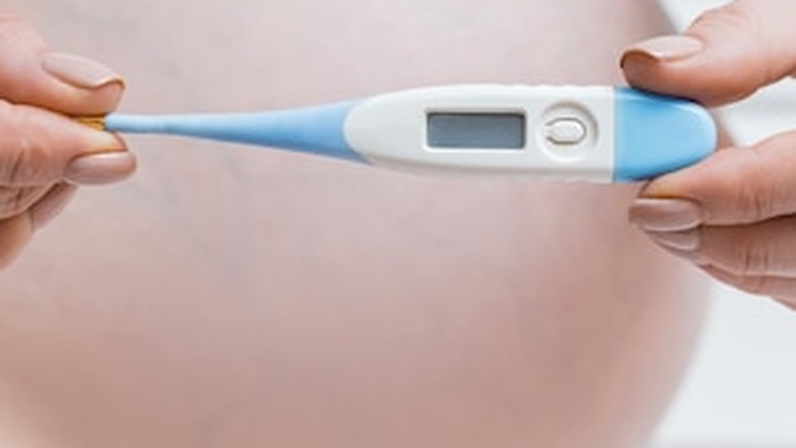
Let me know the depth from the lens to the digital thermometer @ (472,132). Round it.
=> Approximately 59 centimeters.
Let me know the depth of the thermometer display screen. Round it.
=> Approximately 59 centimeters.
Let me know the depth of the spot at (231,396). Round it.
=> Approximately 69 centimeters.
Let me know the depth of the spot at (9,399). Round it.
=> Approximately 68 centimeters.
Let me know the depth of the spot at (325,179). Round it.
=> Approximately 71 centimeters.
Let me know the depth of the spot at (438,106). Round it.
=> Approximately 59 centimeters.
